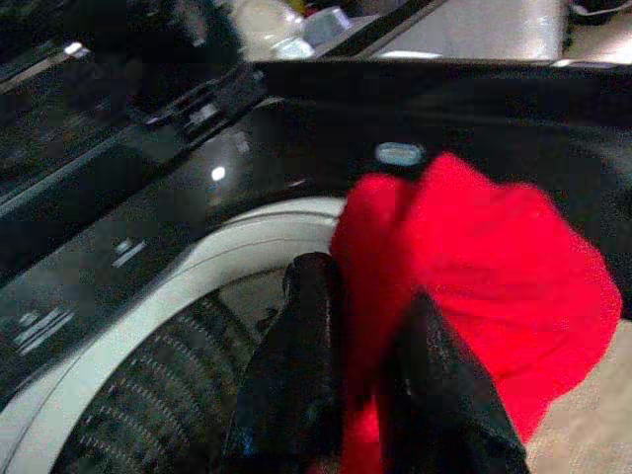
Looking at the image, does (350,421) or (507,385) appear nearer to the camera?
(350,421)

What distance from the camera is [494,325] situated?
100 mm

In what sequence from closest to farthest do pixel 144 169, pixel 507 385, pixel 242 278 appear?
pixel 507 385 → pixel 144 169 → pixel 242 278

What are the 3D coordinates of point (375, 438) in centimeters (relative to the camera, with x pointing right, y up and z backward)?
(1.1, -3.8, -7.5)

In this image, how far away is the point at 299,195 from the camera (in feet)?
1.30

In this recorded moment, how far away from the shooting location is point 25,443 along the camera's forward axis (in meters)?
0.37

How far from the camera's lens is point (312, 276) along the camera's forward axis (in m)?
0.07

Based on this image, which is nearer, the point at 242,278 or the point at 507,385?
the point at 507,385

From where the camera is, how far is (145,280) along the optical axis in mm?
393

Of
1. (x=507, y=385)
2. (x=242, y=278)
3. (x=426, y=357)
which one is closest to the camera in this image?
(x=426, y=357)

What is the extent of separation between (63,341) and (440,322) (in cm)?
38.7

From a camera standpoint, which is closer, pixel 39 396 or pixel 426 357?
pixel 426 357

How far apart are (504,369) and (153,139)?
1.028 feet

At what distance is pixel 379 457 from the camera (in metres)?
0.07

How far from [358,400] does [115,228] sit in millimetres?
325

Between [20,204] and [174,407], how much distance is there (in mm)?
332

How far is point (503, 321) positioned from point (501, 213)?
0.03 metres

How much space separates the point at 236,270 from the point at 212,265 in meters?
0.03

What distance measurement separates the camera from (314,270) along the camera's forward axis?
0.08 meters

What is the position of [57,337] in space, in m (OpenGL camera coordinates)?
(-0.228, -0.088, -0.349)

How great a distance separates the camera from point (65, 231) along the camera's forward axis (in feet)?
1.03

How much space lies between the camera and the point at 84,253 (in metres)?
0.33

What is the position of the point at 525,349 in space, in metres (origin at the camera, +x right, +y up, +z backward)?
(0.053, -0.029, -0.104)
